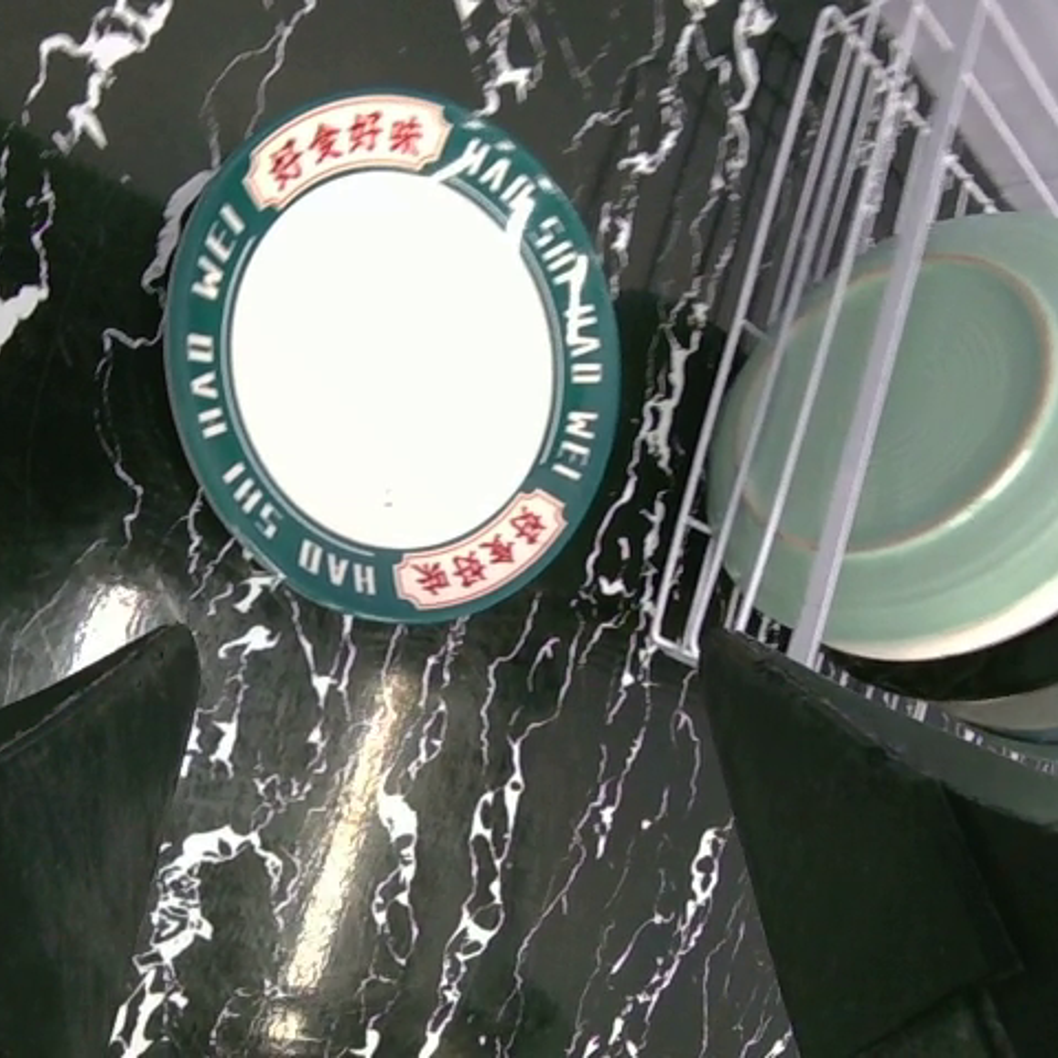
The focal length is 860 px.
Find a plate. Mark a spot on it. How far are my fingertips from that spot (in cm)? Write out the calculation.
Where the fingertips would meet: pixel (455, 648), depth: about 14.9 cm
Plate: pixel (391, 351), depth: about 33.9 cm
Ahead = object depth - fingertip depth = 33.9 - 14.9 = 19.0 cm
Right of the fingertips: about -2.8 cm
Down from the fingertips: about -9.2 cm
Straight-line distance = sqrt(ahead^2 + right^2 + down^2) = sqrt(19.0^2 + (-2.8)^2 + (-9.2)^2) = 21.3 cm
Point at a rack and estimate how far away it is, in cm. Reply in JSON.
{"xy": [876, 159], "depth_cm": 52.5}
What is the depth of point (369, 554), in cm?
33.5
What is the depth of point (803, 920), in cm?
10.7
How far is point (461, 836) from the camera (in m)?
0.386
